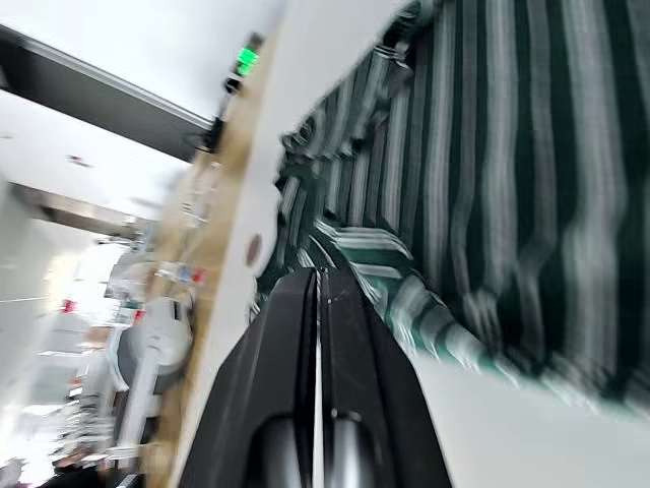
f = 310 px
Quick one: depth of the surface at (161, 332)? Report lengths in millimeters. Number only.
534

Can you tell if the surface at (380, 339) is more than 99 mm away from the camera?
No.

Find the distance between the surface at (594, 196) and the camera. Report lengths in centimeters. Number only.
12.9

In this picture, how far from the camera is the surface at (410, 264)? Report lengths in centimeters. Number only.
19.0

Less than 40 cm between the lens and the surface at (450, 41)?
Yes.

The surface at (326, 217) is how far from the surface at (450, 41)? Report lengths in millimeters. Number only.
161

